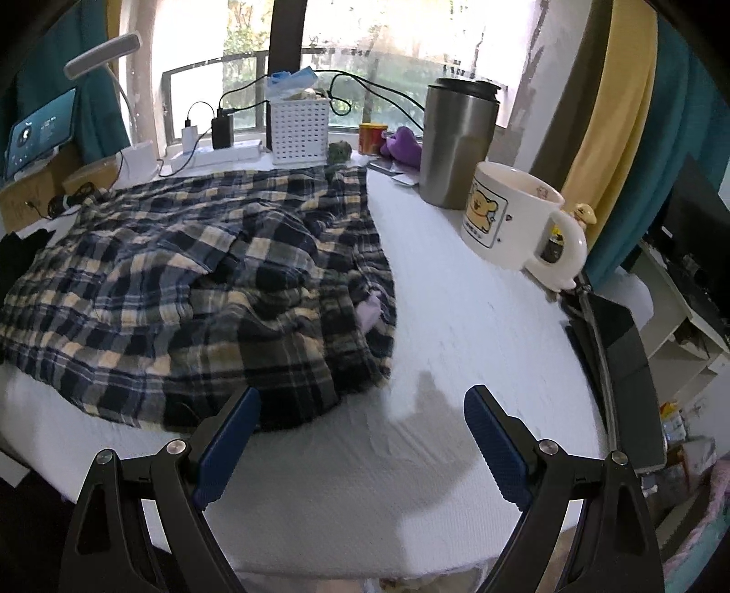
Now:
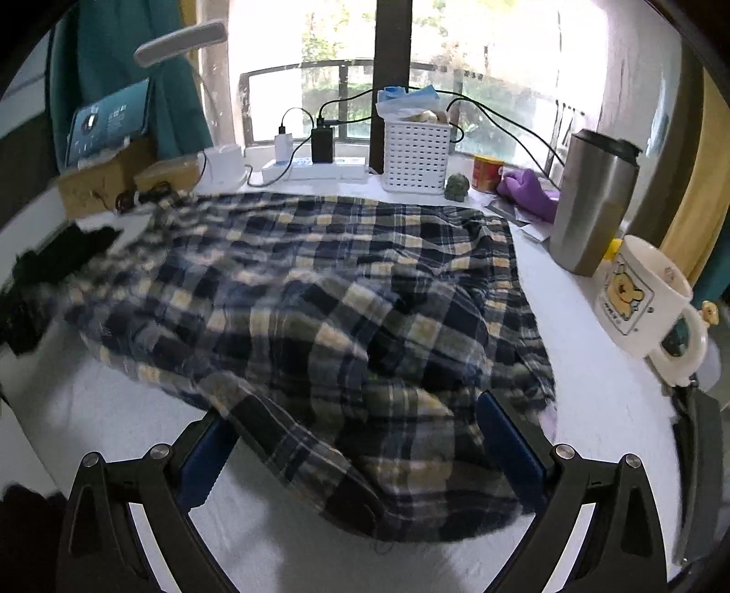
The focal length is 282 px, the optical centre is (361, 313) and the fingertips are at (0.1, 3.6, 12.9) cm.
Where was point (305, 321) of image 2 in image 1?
[164, 253]
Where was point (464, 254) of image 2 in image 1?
[318, 198]
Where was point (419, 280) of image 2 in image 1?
[260, 214]
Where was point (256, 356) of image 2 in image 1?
[132, 289]
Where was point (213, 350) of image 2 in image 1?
[108, 295]
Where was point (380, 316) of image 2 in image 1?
[226, 245]
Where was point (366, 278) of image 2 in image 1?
[224, 222]
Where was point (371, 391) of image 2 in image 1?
[198, 293]
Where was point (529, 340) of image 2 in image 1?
[368, 253]
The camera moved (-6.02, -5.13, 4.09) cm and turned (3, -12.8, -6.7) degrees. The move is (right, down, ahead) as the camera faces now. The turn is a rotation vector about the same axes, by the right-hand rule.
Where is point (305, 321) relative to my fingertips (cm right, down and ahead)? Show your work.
Same point in image 1: (164, 253)
Lens distortion: too large to triangulate
Depth ≈ 14.4 cm
Right of the camera = (x - centre x) * depth / focal length = (305 - 361) * 14.4 / 282 = -2.9 cm
Down from the camera = (y - centre y) * depth / focal length = (321 - 313) * 14.4 / 282 = 0.4 cm
From the fingertips = (right, down, depth) - fingertips = (-2.9, 0.4, 14.4) - (0.1, 3.6, 12.9) = (-3.0, -3.2, 1.5) cm
Between the fingers? no
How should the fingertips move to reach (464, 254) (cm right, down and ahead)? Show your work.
Same point in image 1: (318, 198)
Lens distortion: too large to triangulate
Depth ≈ 23.2 cm
Right of the camera ≈ 9.0 cm
Down from the camera ≈ -5.1 cm
From the fingertips = (right, down, depth) - fingertips = (9.0, -5.1, 23.2) - (0.1, 3.6, 12.9) = (8.9, -8.7, 10.3) cm
Between the fingers? no
